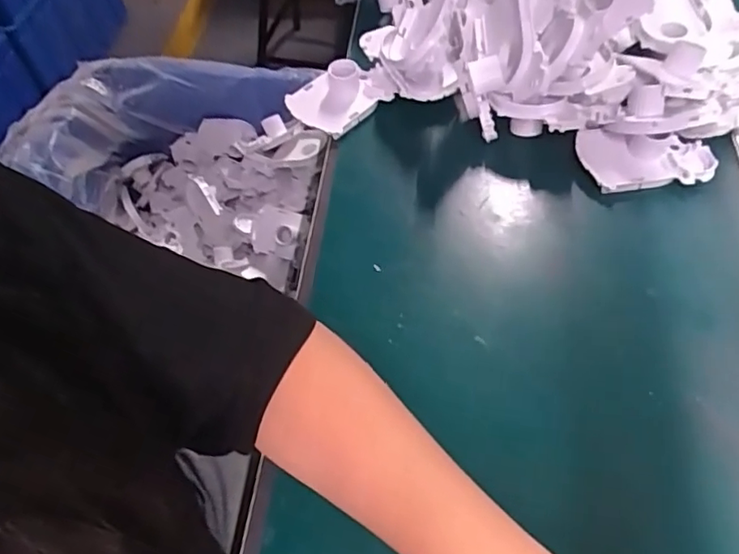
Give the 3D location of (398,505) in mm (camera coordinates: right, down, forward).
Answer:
(14, 113, 290)

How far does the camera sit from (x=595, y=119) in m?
0.482

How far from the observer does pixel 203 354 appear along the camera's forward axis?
304mm

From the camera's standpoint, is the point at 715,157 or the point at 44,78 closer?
the point at 715,157

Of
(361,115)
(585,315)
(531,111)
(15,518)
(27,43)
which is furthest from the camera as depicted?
(27,43)

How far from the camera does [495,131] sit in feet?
1.631

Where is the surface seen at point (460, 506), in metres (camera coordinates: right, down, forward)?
(0.043, 0.109, 0.280)

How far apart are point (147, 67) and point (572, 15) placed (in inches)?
21.30

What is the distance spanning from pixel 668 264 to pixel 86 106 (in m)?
0.700

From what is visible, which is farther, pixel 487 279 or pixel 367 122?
pixel 367 122

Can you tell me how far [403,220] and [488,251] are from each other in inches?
2.78

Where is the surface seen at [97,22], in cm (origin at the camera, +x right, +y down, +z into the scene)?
(-69.9, -65.6, 151.1)

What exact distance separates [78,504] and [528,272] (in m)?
0.333

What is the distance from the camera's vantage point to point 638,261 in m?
0.429

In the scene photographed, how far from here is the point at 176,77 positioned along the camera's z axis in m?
0.765

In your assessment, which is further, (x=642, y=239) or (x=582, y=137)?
(x=582, y=137)

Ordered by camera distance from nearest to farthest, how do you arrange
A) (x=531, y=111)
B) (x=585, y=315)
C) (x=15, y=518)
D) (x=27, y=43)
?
(x=15, y=518)
(x=585, y=315)
(x=531, y=111)
(x=27, y=43)

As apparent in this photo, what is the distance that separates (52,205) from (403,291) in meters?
0.248

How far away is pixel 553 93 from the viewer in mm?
492

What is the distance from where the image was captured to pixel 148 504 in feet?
0.774

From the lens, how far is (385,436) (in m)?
0.307

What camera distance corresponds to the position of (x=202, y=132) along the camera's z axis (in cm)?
85.5

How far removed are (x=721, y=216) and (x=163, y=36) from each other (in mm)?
1608
